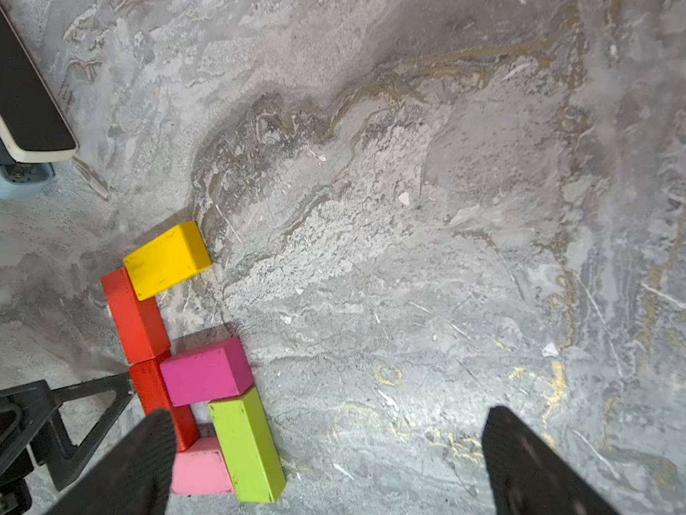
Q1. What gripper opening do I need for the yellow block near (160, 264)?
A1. 30 millimetres

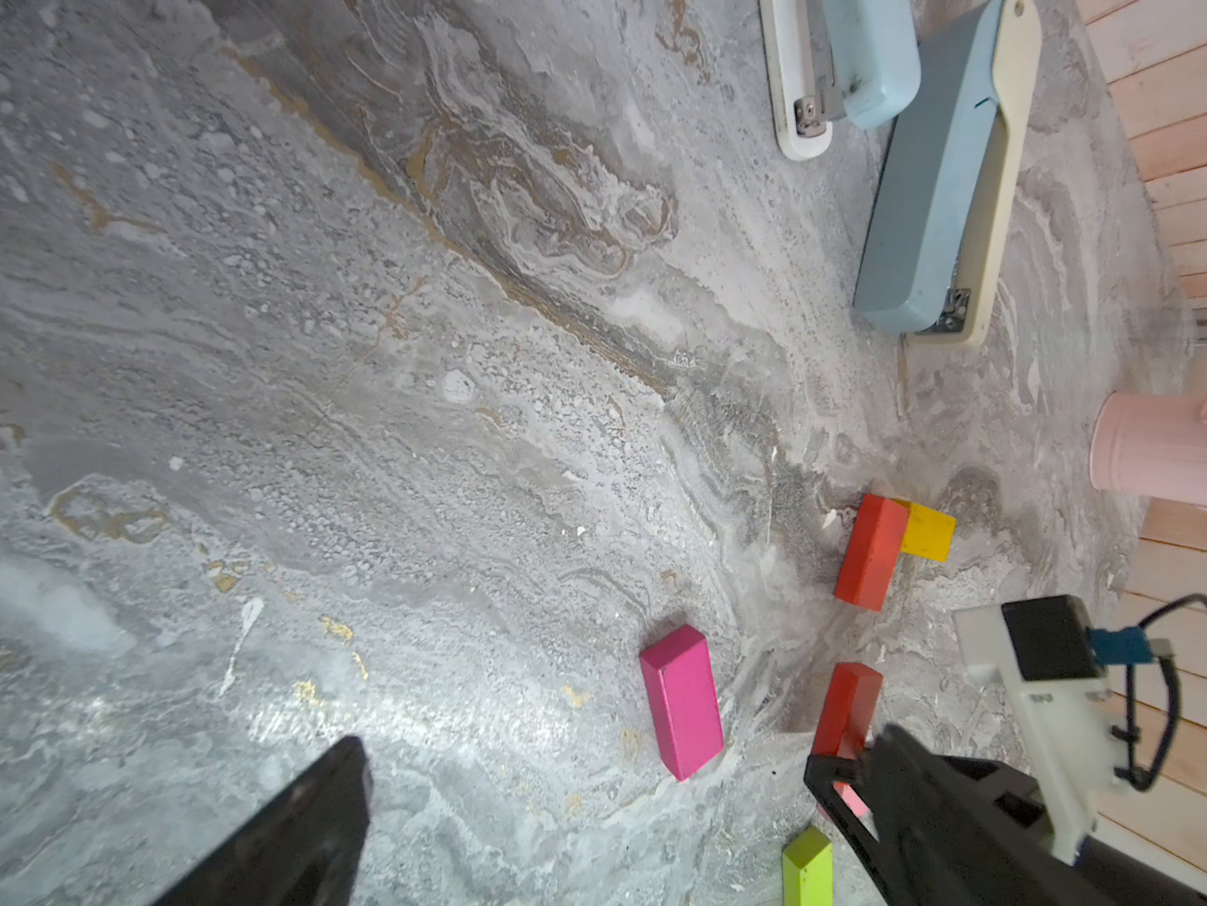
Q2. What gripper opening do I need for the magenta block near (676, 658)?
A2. 31 millimetres

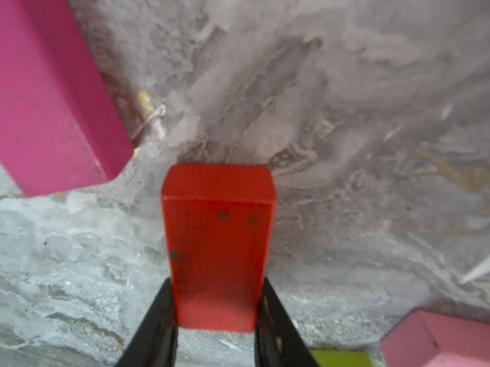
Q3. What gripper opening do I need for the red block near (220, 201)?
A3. 28 millimetres

